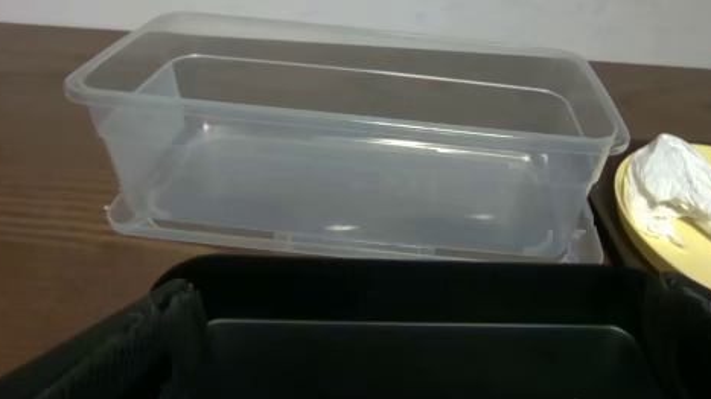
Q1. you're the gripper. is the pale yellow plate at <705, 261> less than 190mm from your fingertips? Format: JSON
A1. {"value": false}

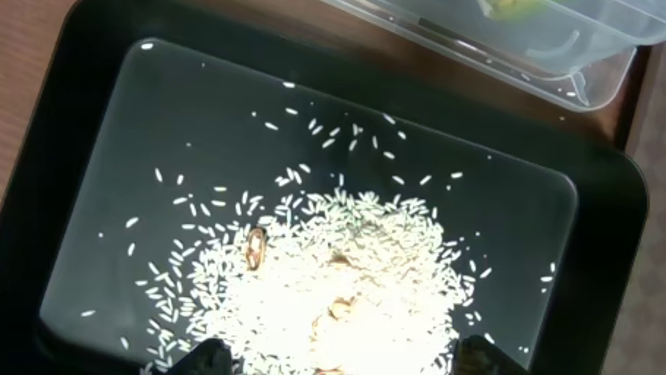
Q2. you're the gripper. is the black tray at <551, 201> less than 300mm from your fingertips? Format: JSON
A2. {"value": true}

